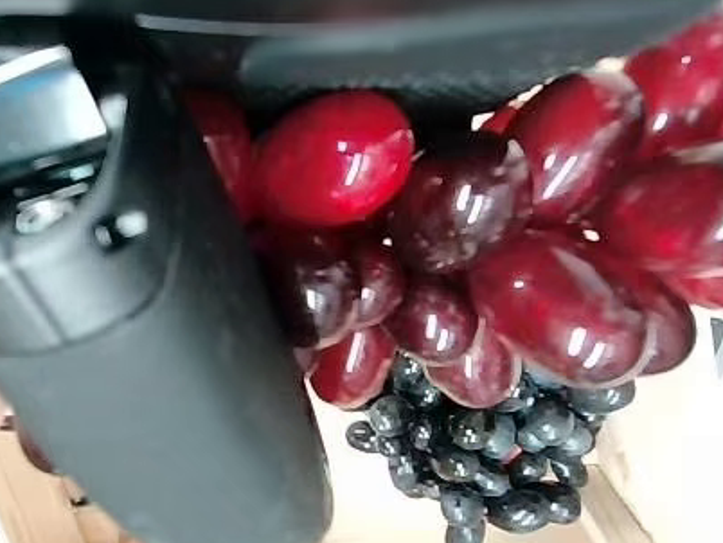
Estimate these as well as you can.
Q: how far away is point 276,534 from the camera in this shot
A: 7.7 centimeters.
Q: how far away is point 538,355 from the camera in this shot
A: 9.3 centimeters.
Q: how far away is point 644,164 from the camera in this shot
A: 9.7 centimeters.
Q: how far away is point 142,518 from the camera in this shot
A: 6.7 centimeters.
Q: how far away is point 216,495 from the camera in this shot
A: 6.7 centimeters.
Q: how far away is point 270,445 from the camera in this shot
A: 7.1 centimeters.
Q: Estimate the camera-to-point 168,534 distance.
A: 7.0 centimeters.
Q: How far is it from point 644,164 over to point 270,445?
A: 7.5 centimeters.
